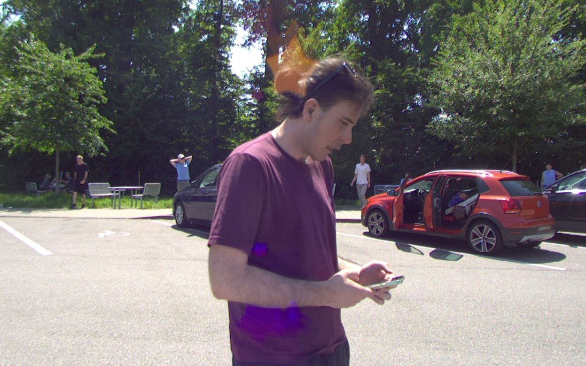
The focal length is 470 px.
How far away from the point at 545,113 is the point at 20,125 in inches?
730

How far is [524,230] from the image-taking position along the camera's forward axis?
827cm

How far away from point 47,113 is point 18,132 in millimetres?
1381

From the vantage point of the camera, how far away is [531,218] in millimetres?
8368

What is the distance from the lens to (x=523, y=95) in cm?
1717

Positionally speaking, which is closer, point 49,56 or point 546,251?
point 546,251

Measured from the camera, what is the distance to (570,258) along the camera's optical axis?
8274 millimetres

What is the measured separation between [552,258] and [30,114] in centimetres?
1706

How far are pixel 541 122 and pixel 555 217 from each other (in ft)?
32.0

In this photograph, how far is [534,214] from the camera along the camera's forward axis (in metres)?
8.47

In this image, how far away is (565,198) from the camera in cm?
1025

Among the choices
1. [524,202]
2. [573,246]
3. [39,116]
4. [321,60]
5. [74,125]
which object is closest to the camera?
[321,60]

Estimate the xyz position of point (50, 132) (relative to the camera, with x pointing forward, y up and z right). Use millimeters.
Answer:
(17612, 1925, -9554)

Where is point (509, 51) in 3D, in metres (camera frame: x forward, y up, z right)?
(18.31, 4.83, 8.18)

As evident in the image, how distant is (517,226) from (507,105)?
12237mm

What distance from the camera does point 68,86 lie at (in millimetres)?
17657

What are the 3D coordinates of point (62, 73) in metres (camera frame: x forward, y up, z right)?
(16.97, 4.01, -8.78)

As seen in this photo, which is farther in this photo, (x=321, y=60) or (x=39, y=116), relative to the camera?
(x=39, y=116)

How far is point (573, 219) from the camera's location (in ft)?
33.4

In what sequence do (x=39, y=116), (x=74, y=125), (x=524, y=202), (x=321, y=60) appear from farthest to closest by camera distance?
(x=74, y=125) → (x=39, y=116) → (x=524, y=202) → (x=321, y=60)

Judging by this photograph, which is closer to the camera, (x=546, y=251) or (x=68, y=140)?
(x=546, y=251)

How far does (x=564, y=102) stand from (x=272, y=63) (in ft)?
56.1

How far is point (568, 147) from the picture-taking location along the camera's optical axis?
2204cm
